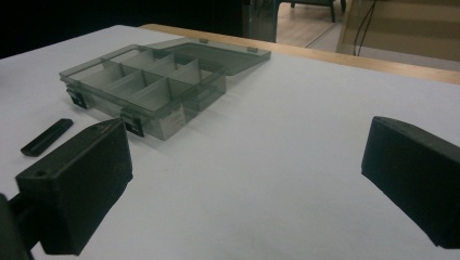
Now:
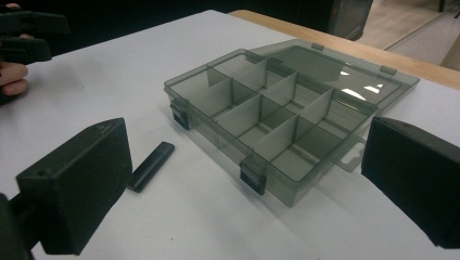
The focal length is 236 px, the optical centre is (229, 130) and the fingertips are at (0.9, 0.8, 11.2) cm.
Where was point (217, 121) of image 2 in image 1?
[102, 89]
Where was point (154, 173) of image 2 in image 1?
[53, 140]
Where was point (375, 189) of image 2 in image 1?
[229, 118]
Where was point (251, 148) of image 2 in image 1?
[126, 100]
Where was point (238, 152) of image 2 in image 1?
[118, 107]
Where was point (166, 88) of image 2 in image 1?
[63, 78]
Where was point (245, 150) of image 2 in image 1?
[123, 103]
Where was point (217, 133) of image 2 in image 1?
[103, 98]
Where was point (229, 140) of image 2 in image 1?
[111, 100]
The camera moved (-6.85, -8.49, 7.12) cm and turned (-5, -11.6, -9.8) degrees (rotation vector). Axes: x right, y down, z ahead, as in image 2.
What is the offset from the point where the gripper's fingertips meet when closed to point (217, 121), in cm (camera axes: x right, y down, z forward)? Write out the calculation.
In image 1: (102, 89)
Lens distortion: small
Without the rotation = (102, 89) rotated by (5, 11.6, 9.8) degrees = (166, 56)
Disparity in y = 56 - 121 = -65 px
Pixels from centre = 56 - 130 = -74 px
Depth = (focal length * move down - pixels from centre * move ahead) / disparity = (236 * (-8.49) - (-74) * 7.12) / (-65) = (-2003.64 - (-526.88)) / (-65) = -1476.76 / (-65) = 22.7 cm
Right of the camera = (x - centre x) * depth / focal length = (217 - 229) * 22.7 / 236 = -1.2 cm
Down from the camera = (y - centre y) * depth / focal length = (121 - 130) * 22.7 / 236 = -0.9 cm
Offset = (right, down, depth) - fingertips = (-1.2, -0.9, 22.7) - (0.9, 0.8, 11.2) = (-2.1, -1.7, 11.5) cm
Is that point where the fingertips would close? no
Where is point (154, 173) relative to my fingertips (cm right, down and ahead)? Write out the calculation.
In image 1: (53, 140)
Lens distortion: small
Without the rotation = (53, 140) rotated by (5, 11.6, 9.8) degrees = (120, 96)
Disparity in y = 96 - 173 = -77 px
Pixels from centre = 96 - 130 = -34 px
Depth = (focal length * move down - pixels from centre * move ahead) / disparity = (236 * (-8.49) - (-34) * 7.12) / (-77) = (-2003.64 - (-242.08)) / (-77) = -1761.56 / (-77) = 22.9 cm
Right of the camera = (x - centre x) * depth / focal length = (154 - 229) * 22.9 / 236 = -7.3 cm
Down from the camera = (y - centre y) * depth / focal length = (173 - 130) * 22.9 / 236 = 4.2 cm
Offset = (right, down, depth) - fingertips = (-7.3, 4.2, 22.9) - (0.9, 0.8, 11.2) = (-8.2, 3.4, 11.7) cm
Is that point where the fingertips would close? no
